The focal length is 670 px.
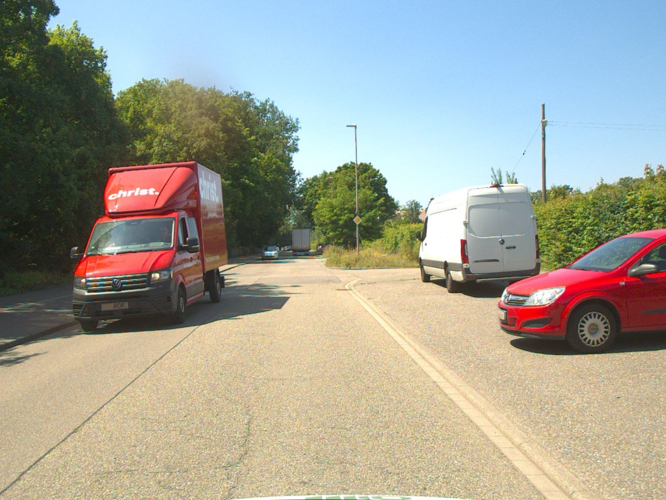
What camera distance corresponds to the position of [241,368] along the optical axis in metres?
8.11

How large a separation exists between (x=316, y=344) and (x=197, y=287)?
5625mm

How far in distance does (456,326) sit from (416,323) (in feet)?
3.02

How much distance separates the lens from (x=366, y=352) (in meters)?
9.39

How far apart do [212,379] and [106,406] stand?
4.60 feet

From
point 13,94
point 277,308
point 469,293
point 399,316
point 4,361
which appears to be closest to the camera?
point 4,361

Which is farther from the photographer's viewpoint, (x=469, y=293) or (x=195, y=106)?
(x=195, y=106)

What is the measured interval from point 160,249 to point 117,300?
1.32m

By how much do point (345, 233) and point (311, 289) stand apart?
38.6m

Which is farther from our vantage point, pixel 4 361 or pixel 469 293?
pixel 469 293

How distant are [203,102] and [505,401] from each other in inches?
2913

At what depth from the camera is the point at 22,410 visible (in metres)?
6.35

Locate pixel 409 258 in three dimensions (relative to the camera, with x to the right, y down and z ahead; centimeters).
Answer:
(439, 49, 3852)

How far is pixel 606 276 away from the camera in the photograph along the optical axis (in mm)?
8225

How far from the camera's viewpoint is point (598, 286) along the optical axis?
8.61 m

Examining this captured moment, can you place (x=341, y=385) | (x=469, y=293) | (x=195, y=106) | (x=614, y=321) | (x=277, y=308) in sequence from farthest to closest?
(x=195, y=106) → (x=469, y=293) → (x=277, y=308) → (x=614, y=321) → (x=341, y=385)

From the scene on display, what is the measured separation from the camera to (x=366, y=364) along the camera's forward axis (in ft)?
27.9

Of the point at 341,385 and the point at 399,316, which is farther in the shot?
the point at 399,316

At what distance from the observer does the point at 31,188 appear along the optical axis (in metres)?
22.3

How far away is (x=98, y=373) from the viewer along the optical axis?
8.18 metres

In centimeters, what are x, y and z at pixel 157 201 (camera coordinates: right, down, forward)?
(-379, -100, 1445)

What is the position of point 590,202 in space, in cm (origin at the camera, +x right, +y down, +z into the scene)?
(748, -131, 1962)

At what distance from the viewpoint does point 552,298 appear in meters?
8.65
